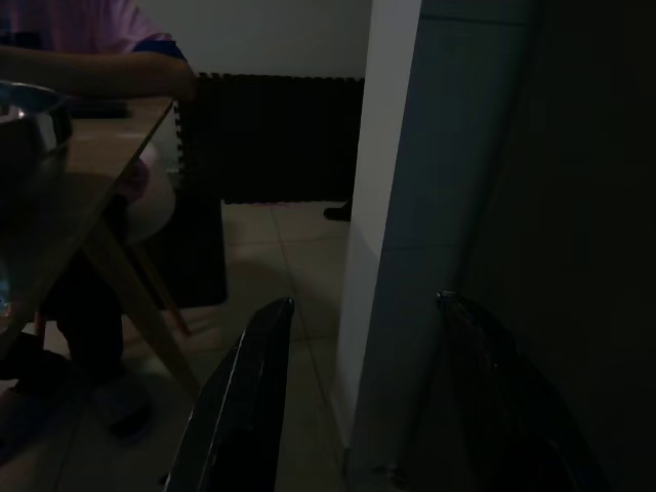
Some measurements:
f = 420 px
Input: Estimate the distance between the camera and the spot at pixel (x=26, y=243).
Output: The spot at pixel (x=26, y=243) lies at roughly 26.8 centimetres from the camera.
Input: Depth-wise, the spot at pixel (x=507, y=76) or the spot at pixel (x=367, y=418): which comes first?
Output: Between the spot at pixel (x=507, y=76) and the spot at pixel (x=367, y=418), the one that comes first in depth is the spot at pixel (x=507, y=76).
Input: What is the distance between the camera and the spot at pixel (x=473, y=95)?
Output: The scene depth at the spot at pixel (x=473, y=95) is 47.1 centimetres.
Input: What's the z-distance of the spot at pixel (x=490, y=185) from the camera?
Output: The z-distance from the camera to the spot at pixel (x=490, y=185) is 54.2 centimetres.
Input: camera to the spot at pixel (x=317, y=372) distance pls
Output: The spot at pixel (x=317, y=372) lies at roughly 104.0 centimetres from the camera.
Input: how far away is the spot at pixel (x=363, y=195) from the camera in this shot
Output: The spot at pixel (x=363, y=195) has a depth from the camera of 61.7 centimetres.
